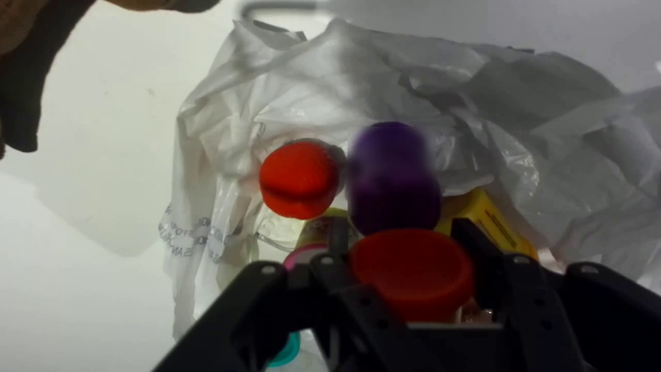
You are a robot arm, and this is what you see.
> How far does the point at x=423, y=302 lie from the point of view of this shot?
4.9 inches
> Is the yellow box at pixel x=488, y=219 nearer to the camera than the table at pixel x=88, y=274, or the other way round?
The yellow box
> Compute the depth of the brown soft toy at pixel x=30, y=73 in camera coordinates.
8.8 inches
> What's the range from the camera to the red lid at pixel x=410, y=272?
5.4 inches
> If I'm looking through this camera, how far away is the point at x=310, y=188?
7.5 inches
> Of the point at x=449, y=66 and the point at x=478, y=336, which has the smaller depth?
The point at x=478, y=336
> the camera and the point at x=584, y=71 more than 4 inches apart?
Yes
